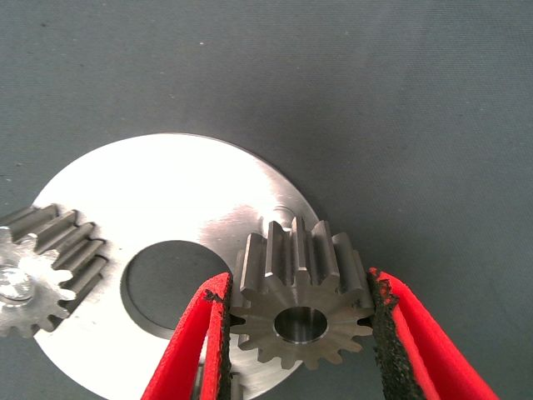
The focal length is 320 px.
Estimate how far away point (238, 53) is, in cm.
12.9
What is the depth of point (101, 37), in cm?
12.3
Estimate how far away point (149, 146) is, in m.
0.127
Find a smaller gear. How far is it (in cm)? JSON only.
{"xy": [300, 303], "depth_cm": 8.4}
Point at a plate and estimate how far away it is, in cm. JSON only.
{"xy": [183, 192], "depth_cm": 13.1}
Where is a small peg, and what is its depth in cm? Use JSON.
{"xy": [280, 213], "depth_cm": 13.2}
